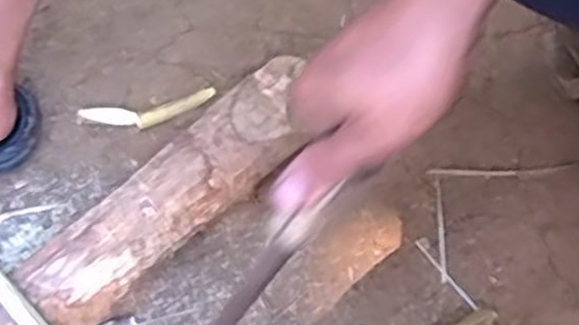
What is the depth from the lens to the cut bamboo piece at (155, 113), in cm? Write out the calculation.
Edge pixels: (77, 117), (216, 93)
Actual span parallel to the image plane ≈ 11.6 cm
Span in pixels = √((216 - 77)² + (117 - 93)²) = 141 px
Focal length ≈ 760 px
Distance = focal length · actual span / span in pixels = 760 · 11.6 / 141 = 62.5 cm
